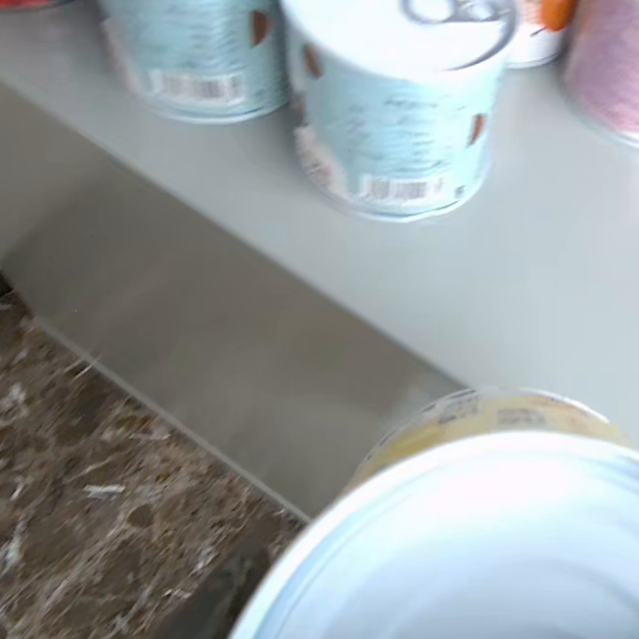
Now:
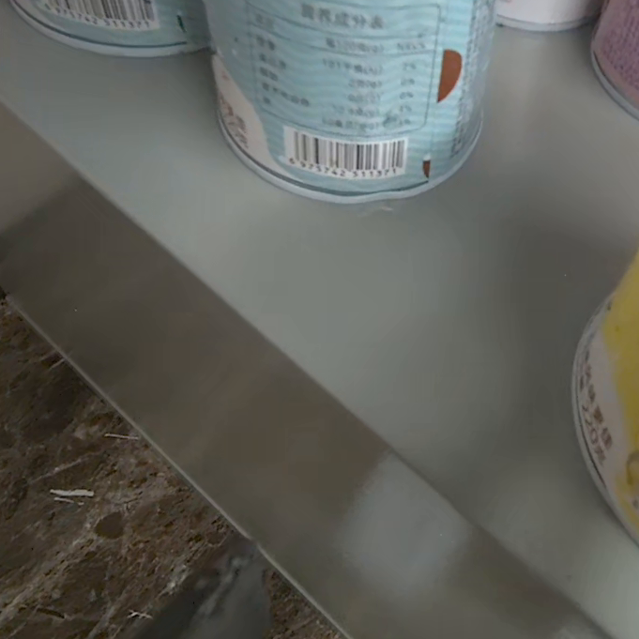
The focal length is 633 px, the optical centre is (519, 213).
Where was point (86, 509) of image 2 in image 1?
[119, 503]
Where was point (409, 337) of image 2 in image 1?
[448, 338]
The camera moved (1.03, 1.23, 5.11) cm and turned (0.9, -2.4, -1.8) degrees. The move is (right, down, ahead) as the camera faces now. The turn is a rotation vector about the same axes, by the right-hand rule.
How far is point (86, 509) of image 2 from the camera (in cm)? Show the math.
Same point in image 1: (119, 503)
Lens distortion: small, but non-square pixels can throw off triangulation
Estimated depth ≈ 41.3 cm
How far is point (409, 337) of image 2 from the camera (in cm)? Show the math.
Same point in image 1: (448, 338)
Lens distortion: small, but non-square pixels can throw off triangulation
Estimated depth ≈ 14.6 cm
